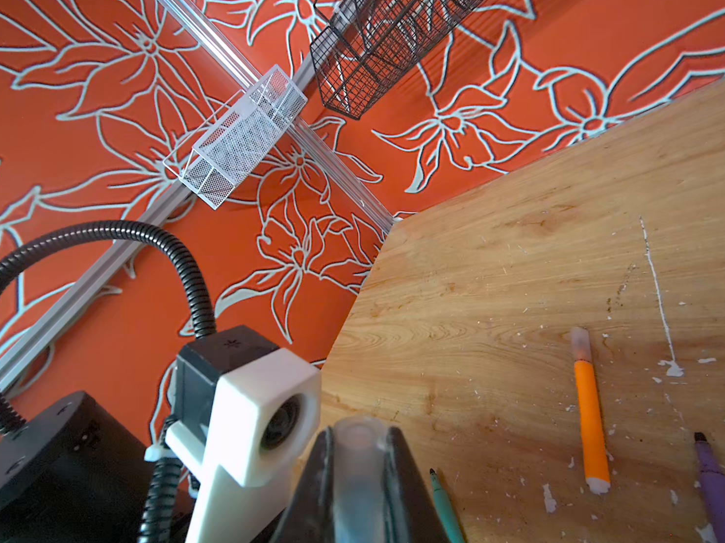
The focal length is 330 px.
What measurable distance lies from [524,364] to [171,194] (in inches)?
24.90

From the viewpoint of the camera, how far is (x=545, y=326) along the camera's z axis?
374mm

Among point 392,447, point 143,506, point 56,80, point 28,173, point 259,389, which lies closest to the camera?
point 392,447

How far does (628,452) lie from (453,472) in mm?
160

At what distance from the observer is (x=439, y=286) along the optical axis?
22.46 inches

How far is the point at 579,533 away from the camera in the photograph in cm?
25.4

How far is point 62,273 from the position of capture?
52.0 centimetres

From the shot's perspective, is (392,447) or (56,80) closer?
(392,447)

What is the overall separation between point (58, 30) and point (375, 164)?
63.2cm

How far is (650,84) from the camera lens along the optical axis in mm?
453

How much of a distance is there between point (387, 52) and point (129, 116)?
491mm

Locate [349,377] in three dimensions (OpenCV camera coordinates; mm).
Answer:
(-25, 178, 604)

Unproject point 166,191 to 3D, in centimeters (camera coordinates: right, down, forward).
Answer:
(-36.7, -14.2, 60.9)

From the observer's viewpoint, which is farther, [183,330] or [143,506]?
[183,330]

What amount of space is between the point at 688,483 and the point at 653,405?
2.04 inches

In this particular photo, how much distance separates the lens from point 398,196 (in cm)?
84.2

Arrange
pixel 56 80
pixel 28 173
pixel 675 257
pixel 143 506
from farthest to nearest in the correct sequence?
pixel 56 80, pixel 28 173, pixel 675 257, pixel 143 506

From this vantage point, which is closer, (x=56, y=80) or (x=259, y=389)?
(x=259, y=389)

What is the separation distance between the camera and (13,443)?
0.150m

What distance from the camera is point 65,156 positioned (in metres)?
0.542

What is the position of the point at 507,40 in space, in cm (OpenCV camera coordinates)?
(21.9, -32.9, 48.8)

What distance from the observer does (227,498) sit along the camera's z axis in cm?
11.8

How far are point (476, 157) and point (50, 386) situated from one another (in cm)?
80.8
